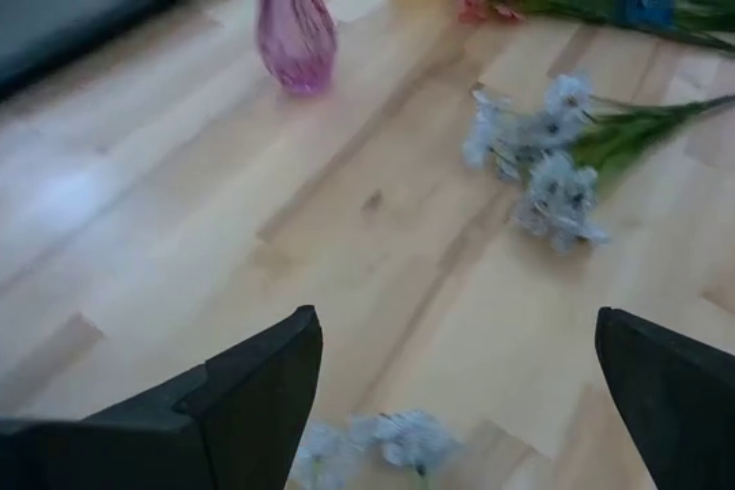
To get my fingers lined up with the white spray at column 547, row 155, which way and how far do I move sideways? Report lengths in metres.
I'd say 0.077 metres right.
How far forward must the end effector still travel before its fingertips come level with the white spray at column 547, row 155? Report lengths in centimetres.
Roughly 21.6 centimetres ahead of the tips.
